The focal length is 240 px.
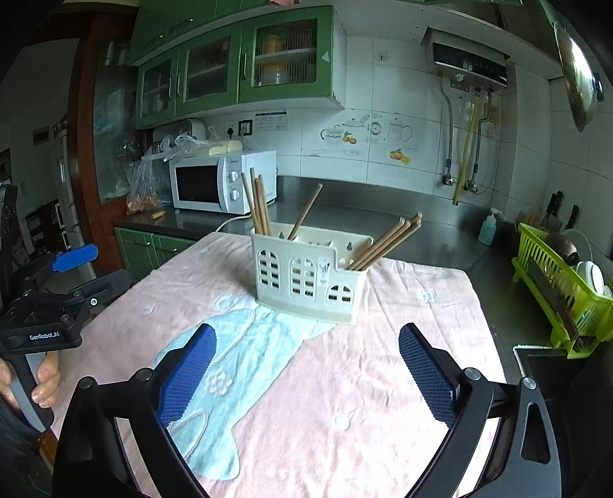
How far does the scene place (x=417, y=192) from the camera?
983 mm

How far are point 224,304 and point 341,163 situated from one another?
88.5cm

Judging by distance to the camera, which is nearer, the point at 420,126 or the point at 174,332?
the point at 174,332

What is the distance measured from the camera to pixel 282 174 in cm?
115.2

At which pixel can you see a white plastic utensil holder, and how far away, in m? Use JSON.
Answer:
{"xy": [307, 280], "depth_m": 0.375}

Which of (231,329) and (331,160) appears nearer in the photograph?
(231,329)

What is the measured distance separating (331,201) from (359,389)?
37.97 inches

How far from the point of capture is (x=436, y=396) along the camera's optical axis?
0.068 meters

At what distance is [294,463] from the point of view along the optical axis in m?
0.190

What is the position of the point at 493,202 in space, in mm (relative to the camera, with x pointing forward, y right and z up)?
(834, 895, 278)

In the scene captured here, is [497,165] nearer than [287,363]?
No

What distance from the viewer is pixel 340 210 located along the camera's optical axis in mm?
1036

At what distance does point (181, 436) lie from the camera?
19.9 cm

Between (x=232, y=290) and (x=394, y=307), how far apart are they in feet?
1.077

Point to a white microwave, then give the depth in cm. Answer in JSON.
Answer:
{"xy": [218, 184], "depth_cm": 85.1}

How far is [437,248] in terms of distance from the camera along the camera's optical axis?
728 mm

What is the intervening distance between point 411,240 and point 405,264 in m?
0.232

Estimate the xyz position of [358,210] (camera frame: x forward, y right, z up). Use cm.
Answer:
(107.2, 24.5, 23.8)

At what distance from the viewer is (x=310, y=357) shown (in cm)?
33.4

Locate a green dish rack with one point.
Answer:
(563, 291)
